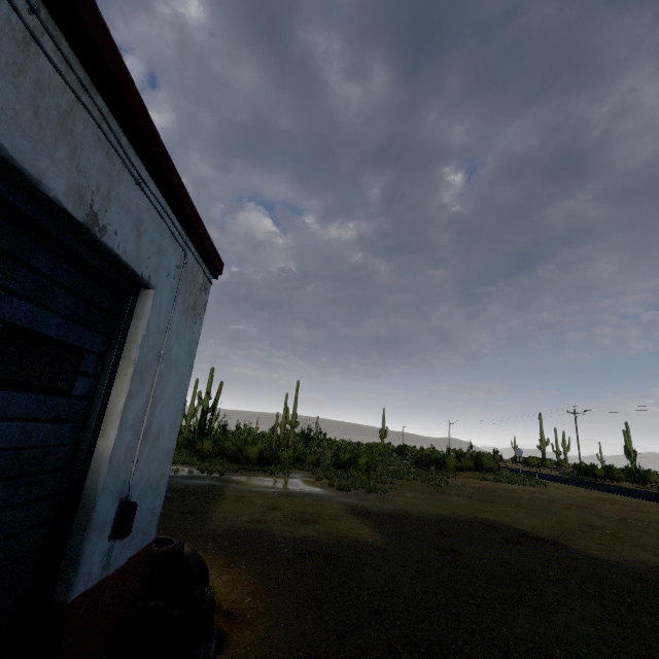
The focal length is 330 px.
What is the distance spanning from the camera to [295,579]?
5418 mm

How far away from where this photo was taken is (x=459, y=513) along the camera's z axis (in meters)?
12.8

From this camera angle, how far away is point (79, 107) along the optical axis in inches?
74.7

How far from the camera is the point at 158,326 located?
3.13 metres

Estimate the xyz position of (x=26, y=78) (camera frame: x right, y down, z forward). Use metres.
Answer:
(-1.44, -1.19, 1.56)

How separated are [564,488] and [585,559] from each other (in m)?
20.3

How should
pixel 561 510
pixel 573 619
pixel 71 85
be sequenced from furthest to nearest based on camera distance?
pixel 561 510
pixel 573 619
pixel 71 85

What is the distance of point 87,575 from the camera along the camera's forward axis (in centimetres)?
246

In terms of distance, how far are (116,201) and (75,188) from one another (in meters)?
0.39

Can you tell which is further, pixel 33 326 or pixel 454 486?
pixel 454 486

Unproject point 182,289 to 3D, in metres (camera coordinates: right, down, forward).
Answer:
(-1.60, -0.43, 3.59)

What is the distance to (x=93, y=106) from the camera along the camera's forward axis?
2.00 metres

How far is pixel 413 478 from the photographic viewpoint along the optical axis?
22.7 metres

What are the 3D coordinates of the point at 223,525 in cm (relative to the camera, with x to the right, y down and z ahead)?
(-262, 487, 819)

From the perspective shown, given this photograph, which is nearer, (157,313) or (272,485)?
(157,313)

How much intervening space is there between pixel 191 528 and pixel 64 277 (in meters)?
7.37

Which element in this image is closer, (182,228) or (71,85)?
(71,85)

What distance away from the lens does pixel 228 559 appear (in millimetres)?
6020

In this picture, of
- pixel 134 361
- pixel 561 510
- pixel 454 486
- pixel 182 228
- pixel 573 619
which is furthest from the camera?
pixel 454 486

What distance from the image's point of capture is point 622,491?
82.9ft

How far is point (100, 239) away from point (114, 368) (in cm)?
108

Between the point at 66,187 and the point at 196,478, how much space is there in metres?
16.4

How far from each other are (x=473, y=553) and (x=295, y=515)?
16.1 ft
